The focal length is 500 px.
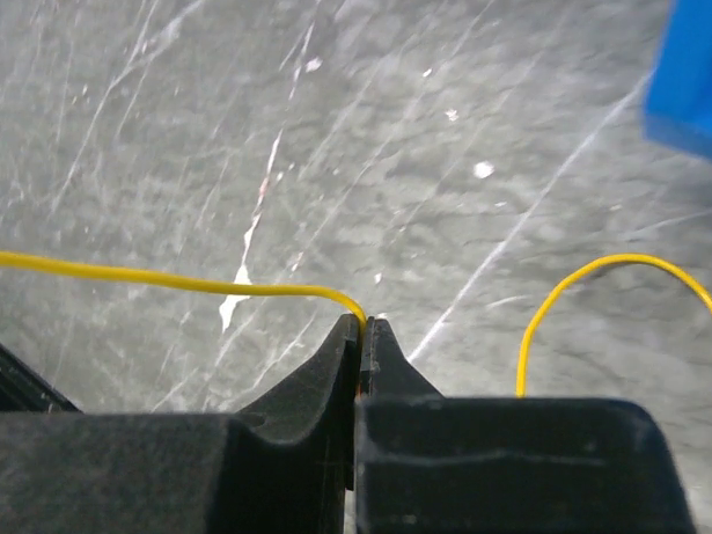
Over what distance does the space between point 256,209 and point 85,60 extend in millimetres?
209

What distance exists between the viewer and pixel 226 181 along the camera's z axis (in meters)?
0.294

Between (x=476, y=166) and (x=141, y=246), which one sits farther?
(x=141, y=246)

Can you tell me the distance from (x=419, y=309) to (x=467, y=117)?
8.8 cm

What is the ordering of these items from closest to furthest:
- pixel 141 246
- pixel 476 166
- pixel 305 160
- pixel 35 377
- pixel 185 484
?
pixel 185 484
pixel 476 166
pixel 305 160
pixel 141 246
pixel 35 377

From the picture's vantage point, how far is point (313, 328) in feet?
0.839

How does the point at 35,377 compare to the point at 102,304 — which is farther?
the point at 35,377

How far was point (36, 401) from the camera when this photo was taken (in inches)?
14.98

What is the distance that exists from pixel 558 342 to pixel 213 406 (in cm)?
19.4

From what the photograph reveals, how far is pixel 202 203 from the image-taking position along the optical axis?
0.303m

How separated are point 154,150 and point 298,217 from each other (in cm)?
12.7

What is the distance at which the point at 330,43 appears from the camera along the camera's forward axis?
0.260 meters

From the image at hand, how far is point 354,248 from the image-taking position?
245mm

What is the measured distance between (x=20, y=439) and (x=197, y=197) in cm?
28.6

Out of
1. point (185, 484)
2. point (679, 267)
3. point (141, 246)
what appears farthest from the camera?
point (141, 246)

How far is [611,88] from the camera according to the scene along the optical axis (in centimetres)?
18.8

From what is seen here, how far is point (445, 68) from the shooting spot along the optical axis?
0.739 ft

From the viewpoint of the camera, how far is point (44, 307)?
0.386 m

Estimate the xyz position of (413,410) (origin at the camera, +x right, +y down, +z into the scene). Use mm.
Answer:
(4, 10, 34)

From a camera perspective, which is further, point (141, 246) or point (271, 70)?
point (141, 246)

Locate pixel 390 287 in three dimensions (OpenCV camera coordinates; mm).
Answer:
(16, 10, 234)

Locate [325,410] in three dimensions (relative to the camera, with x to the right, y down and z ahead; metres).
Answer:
(-0.005, 0.022, 0.078)

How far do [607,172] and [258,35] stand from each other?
0.204 metres
